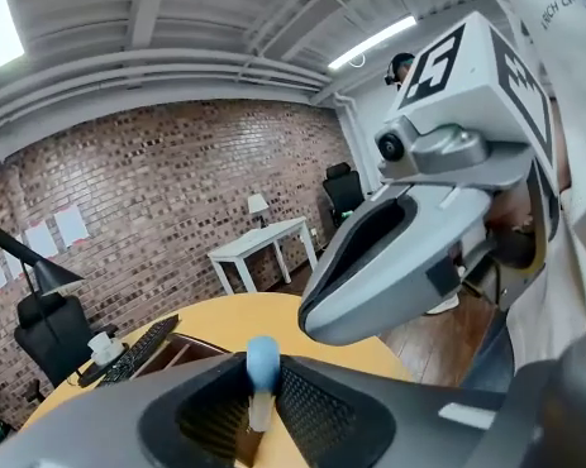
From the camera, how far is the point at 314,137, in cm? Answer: 306.4 cm
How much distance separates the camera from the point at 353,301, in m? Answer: 0.081 m
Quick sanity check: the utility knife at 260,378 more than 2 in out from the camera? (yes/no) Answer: yes
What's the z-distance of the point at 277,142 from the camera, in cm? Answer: 248.7 cm
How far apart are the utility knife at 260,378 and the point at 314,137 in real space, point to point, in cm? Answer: 343.6 cm
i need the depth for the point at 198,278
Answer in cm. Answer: 158.3 cm
